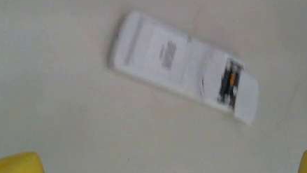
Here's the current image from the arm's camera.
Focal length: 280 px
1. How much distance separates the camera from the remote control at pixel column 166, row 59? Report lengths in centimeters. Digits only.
24.4
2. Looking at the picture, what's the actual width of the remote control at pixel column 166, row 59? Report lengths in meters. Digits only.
0.055
